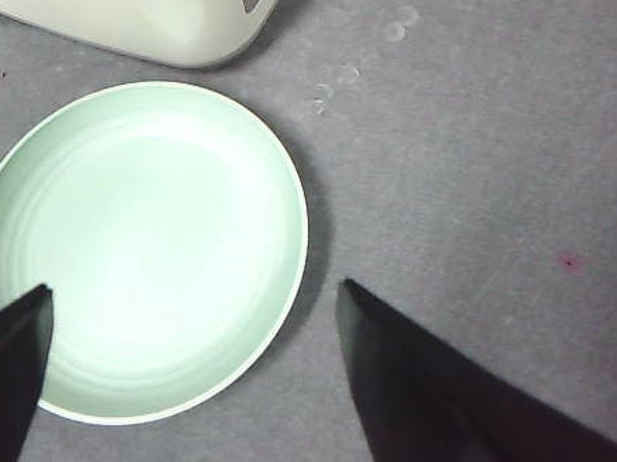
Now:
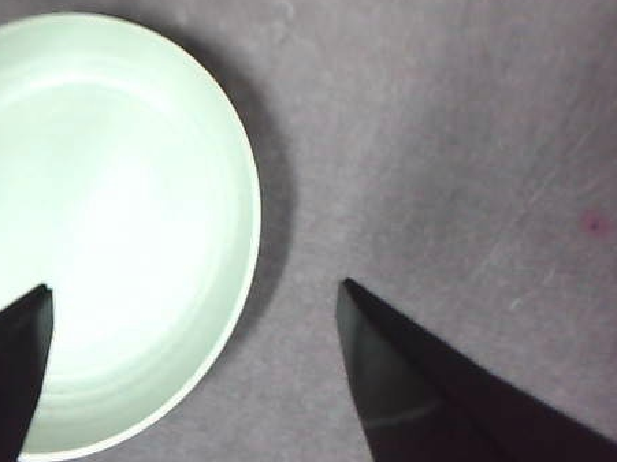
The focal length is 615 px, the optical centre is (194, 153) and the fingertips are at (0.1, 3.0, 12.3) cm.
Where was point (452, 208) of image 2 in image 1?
[457, 245]
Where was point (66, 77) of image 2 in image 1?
[151, 130]
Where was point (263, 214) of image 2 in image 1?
[309, 239]
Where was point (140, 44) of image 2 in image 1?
[216, 106]
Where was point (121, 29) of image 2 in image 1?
[202, 94]
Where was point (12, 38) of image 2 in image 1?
[113, 97]
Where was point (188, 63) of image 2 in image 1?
[254, 120]
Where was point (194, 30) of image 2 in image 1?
[254, 103]
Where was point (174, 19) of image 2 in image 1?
[238, 94]
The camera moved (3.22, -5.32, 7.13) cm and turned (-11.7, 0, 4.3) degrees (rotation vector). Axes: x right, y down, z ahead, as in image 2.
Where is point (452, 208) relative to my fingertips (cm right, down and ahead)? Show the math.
Same point in image 1: (457, 245)
Lens distortion: small
Without the rotation = (457, 245) rotated by (11.7, 0, -4.3) degrees = (457, 99)
Parallax in y = 99 - 208 = -109 px
Pixels from centre = 99 - 153 = -54 px
Depth = (focal length · move down - pixels from centre · move ahead) / parallax = (615 · (-5.32) - (-54) · 7.13) / (-109) = (-3271.8 - (-385.02)) / (-109) = -2886.78 / (-109) = 26.5 cm
Right of the camera = (x - centre x) · depth / focal length = (452 - 194) · 26.5 / 615 = 11.1 cm
Down from the camera = (y - centre y) · depth / focal length = (208 - 153) · 26.5 / 615 = 2.4 cm
From the fingertips = (right, down, depth) - fingertips = (11.1, 2.4, 26.5) - (0.1, 3.0, 12.3) = (11.0, -0.6, 14.2) cm
Between the fingers? no
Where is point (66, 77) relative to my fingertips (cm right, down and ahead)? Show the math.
Same point in image 1: (151, 130)
Lens distortion: small
Without the rotation = (151, 130) rotated by (11.7, 0, -4.3) degrees = (143, 5)
Parallax in x = 143 - 66 = 77 px
Pixels from centre = 143 - 194 = -51 px
Depth = (focal length · move right - pixels from centre · move ahead) / parallax = (615 · 3.22 - (-51) · 7.13) / 77 = (1980.3 - (-363.63)) / 77 = 2343.93 / 77 = 30.4 cm
Right of the camera = (x - centre x) · depth / focal length = (66 - 194) · 30.4 / 615 = -6.3 cm
Down from the camera = (y - centre y) · depth / focal length = (77 - 153) · 30.4 / 615 = -3.8 cm
From the fingertips = (right, down, depth) - fingertips = (-6.3, -3.8, 30.4) - (0.1, 3.0, 12.3) = (-6.4, -6.8, 18.1) cm
Between the fingers? no
